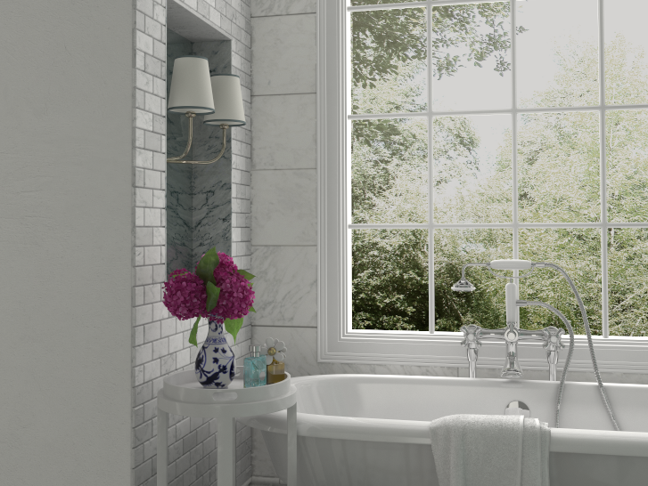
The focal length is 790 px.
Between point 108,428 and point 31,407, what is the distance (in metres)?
0.29

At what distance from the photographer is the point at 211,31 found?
339cm

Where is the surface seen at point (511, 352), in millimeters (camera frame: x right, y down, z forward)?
(797, 467, 3382)

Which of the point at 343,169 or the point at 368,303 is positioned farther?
the point at 368,303

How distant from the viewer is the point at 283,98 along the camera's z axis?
3.78 metres

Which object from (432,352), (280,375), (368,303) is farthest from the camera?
(368,303)

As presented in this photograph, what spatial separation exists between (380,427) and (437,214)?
6.25 m

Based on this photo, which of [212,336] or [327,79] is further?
[327,79]

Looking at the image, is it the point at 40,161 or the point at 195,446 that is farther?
the point at 195,446

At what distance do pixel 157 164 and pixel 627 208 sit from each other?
660 centimetres

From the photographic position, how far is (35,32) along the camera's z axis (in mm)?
2725

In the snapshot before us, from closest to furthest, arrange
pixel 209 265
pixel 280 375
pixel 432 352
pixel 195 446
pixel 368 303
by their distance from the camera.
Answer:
pixel 209 265 → pixel 195 446 → pixel 432 352 → pixel 280 375 → pixel 368 303

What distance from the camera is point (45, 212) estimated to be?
8.94 feet

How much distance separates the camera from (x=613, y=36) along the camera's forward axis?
8222 millimetres

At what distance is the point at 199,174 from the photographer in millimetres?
3583

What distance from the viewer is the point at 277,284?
3797mm

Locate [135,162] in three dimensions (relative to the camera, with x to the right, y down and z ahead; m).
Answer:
(-0.63, -0.27, 2.65)

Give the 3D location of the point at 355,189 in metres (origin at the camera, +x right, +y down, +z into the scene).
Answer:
(0.35, -0.61, 8.89)

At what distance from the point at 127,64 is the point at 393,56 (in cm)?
646

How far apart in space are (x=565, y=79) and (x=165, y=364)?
6671 mm

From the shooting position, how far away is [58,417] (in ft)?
8.94

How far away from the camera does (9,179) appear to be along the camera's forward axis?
276cm

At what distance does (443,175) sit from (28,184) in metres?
6.39
